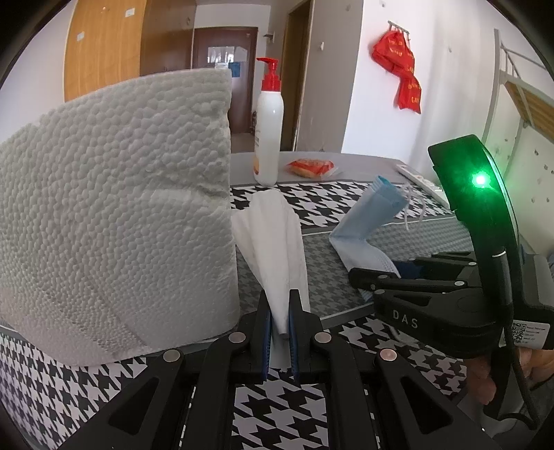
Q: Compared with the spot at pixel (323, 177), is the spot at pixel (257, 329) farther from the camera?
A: Nope.
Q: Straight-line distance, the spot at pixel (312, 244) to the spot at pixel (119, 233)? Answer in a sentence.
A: Measured in 3D, the distance from the spot at pixel (312, 244) to the spot at pixel (119, 233) is 19.5 cm.
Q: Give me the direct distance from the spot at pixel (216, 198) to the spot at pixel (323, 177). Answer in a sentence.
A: The spot at pixel (216, 198) and the spot at pixel (323, 177) are 30.2 cm apart.
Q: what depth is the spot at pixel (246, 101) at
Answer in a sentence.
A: From the viewpoint of this photo, the spot at pixel (246, 101) is 302.4 cm away.
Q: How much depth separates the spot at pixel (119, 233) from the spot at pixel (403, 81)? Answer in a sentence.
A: The additional distance from the camera to the spot at pixel (403, 81), beyond the spot at pixel (119, 233), is 89.4 cm.
